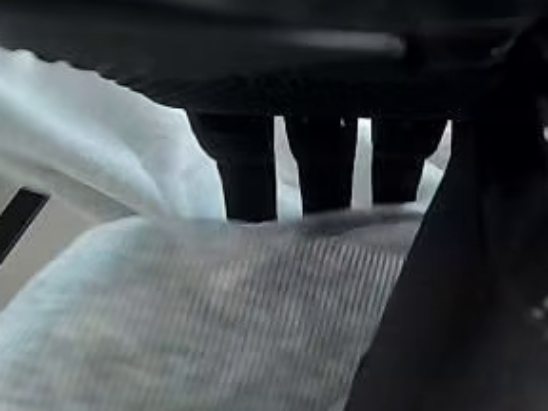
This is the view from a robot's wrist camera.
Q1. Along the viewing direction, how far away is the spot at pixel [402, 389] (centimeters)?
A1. 7.3 centimeters

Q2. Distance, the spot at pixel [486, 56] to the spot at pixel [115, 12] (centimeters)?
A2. 4.0 centimeters

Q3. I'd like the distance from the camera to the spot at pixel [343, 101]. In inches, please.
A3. 2.9 inches

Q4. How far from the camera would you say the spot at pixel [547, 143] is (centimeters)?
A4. 5.8 centimeters

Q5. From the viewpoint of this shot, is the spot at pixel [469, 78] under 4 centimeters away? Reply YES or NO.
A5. NO

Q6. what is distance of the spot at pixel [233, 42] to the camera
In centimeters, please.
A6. 6.7 centimeters

